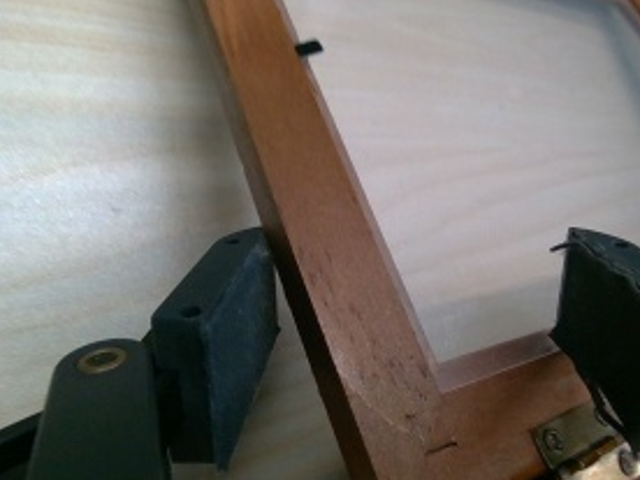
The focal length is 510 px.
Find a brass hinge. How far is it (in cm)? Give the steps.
Pixel: (585, 451)
Edges: (553, 476), (616, 433)
Apparent size = sqrt((616 - 553)**2 + (476 - 433)**2) = 76 px
Actual size ~ 1.3 cm
Depth = focal length * actual size / apparent size = 510 * 1.3 / 76 = 8.7 cm
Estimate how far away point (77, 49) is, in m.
0.118
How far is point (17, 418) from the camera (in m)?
0.089
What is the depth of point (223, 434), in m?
0.071
